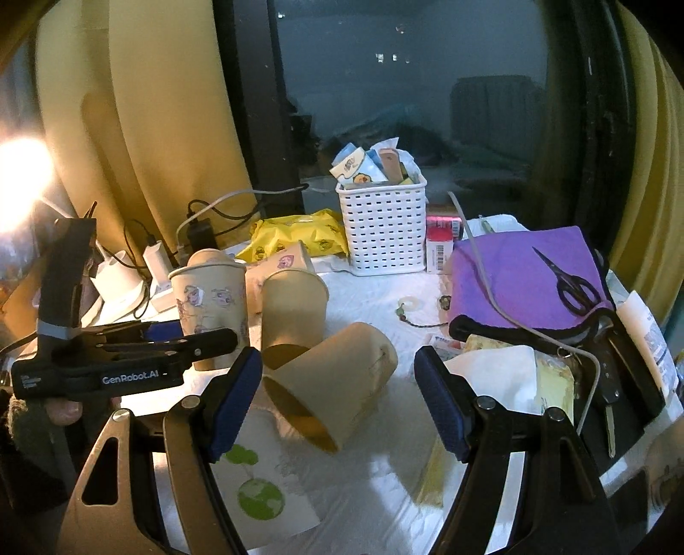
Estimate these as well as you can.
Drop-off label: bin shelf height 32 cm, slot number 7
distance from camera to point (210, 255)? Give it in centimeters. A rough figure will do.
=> The camera is separated from point (210, 255) by 31 centimeters.
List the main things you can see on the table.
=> Paper cups, white basket, yellow packet, purple cloth, scissors, cable, napkins
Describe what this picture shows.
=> A cluttered white table by a dark window holds paper cups, a white basket, a yellow packet and a purple cloth with scissors on it, with black gripper parts in the foreground.
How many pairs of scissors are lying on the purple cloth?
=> One pair
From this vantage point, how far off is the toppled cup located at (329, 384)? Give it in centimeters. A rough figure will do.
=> The picture puts the toppled cup located at (329, 384) at a depth of 15 centimeters.
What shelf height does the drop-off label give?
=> The label gives a shelf height of 32 cm.
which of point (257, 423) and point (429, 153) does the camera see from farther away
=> Of point (257, 423) and point (429, 153), the camera is farther from point (429, 153).
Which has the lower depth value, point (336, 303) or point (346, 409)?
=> Between point (336, 303) and point (346, 409), the one more in the foreground is point (346, 409).
